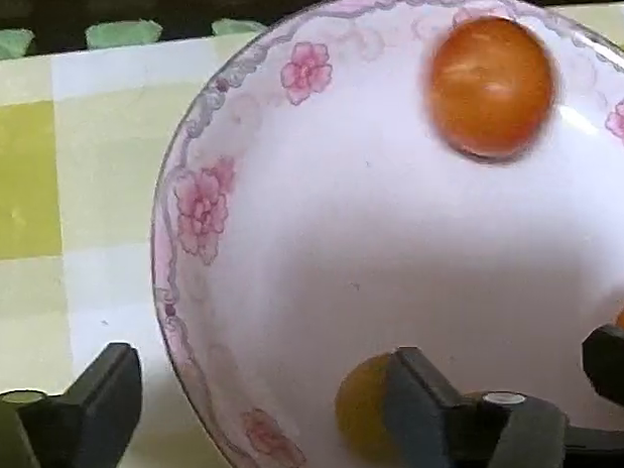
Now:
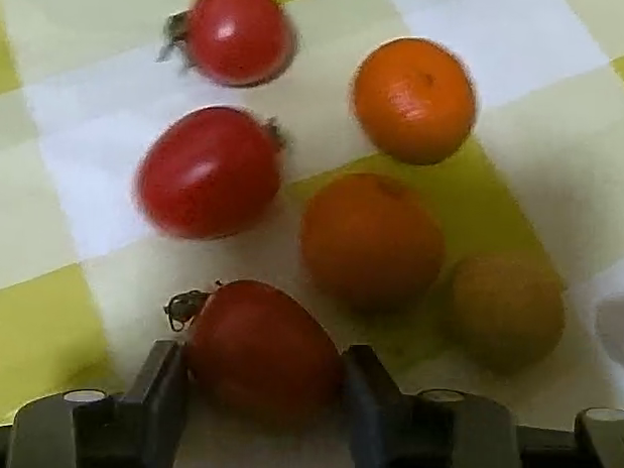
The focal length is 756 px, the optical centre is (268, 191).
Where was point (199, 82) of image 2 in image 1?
out of view
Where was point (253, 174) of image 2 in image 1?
out of view
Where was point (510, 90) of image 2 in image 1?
out of view
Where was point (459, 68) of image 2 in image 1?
out of view
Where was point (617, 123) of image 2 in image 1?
out of view
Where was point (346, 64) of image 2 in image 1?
out of view
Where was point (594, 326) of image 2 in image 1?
out of view
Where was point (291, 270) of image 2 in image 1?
out of view
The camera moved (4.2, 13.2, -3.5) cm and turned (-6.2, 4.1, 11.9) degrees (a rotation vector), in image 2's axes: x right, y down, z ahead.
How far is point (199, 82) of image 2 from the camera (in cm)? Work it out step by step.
Same point in image 1: out of view, so can't triangulate
Depth ≈ 20.9 cm
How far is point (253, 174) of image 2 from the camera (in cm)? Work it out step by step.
Same point in image 1: out of view, so can't triangulate
Depth ≈ 17.6 cm
